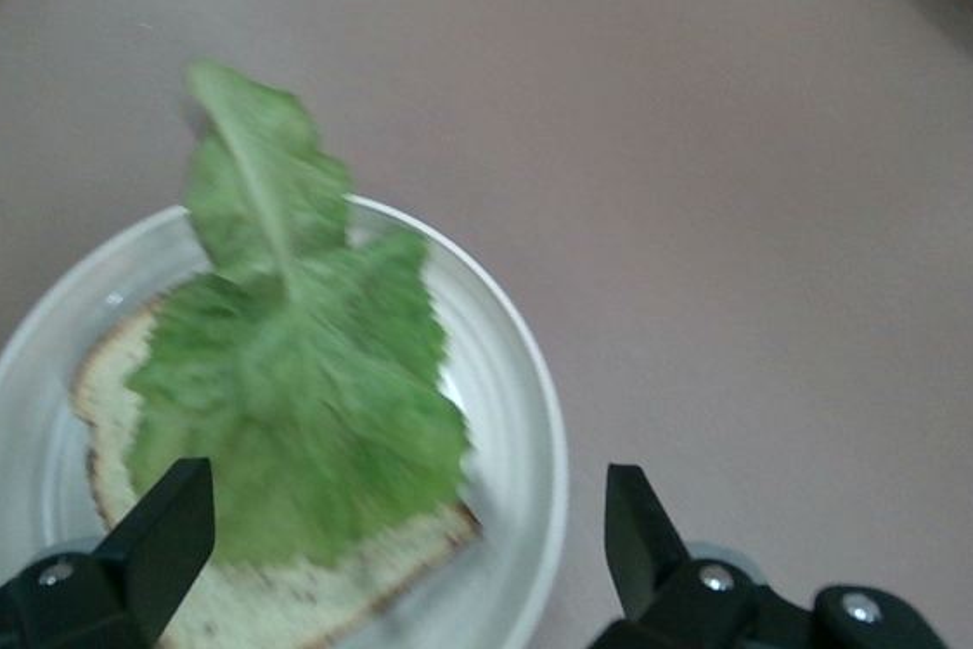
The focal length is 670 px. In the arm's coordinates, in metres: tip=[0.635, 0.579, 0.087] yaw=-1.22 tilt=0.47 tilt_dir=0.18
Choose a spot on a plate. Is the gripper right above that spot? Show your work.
Plate: pixel (23, 501)
Spot straight below the gripper: (410, 480)
Gap right in the image: about -0.130 m
Gap up in the image: about -0.005 m
Image right, in the arm's axes = (cos(yaw), sin(yaw)) = (cos(-1.22), sin(-1.22)) = (0.344, -0.939)
Image up, in the arm's axes = (-sin(yaw), cos(yaw)) = (0.939, 0.344)
Move = gap right * image right + gap up * image up = -0.130 * (0.344, -0.939) + (-0.005) * (0.939, 0.344) = (-0.049, 0.120) m
New position = tip + move = (0.635, 0.579) + (-0.049, 0.120) = (0.586, 0.699) m
Distance to move = sqrt((-0.049)^2 + 0.120^2) = 0.130 m
Lined up (within 0.02 m)? 0.130 >= 0.02, so no
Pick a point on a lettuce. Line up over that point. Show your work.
Lettuce: pixel (291, 367)
Spot straight below the gripper: (410, 480)
Gap right in the image: about -0.041 m
Gap up in the image: about 0.037 m
Image right, in the arm's axes = (cos(yaw), sin(yaw)) = (cos(-1.22), sin(-1.22)) = (0.344, -0.939)
Image up, in the arm's axes = (-sin(yaw), cos(yaw)) = (0.939, 0.344)
Move = gap right * image right + gap up * image up = -0.041 * (0.344, -0.939) + 0.037 * (0.939, 0.344) = (0.021, 0.051) m
New position = tip + move = (0.635, 0.579) + (0.021, 0.051) = (0.656, 0.630) m
Distance to move = sqrt(0.021^2 + 0.051^2) = 0.055 m
Lined up before the move (within 0.02 m)? 0.055 >= 0.02, so no
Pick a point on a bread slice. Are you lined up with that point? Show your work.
Bread slice: pixel (300, 606)
Spot straight below the gripper: (410, 480)
Gap right in the image: about -0.036 m
Gap up in the image: about -0.039 m
Image right, in the arm's axes = (cos(yaw), sin(yaw)) = (cos(-1.22), sin(-1.22)) = (0.344, -0.939)
Image up, in the arm's axes = (-sin(yaw), cos(yaw)) = (0.939, 0.344)
Move = gap right * image right + gap up * image up = -0.036 * (0.344, -0.939) + (-0.039) * (0.939, 0.344) = (-0.049, 0.020) m
New position = tip + move = (0.635, 0.579) + (-0.049, 0.020) = (0.586, 0.599) m
Distance to move = sqrt((-0.049)^2 + 0.020^2) = 0.053 m
Lined up (within 0.02 m)? 0.053 >= 0.02, so no
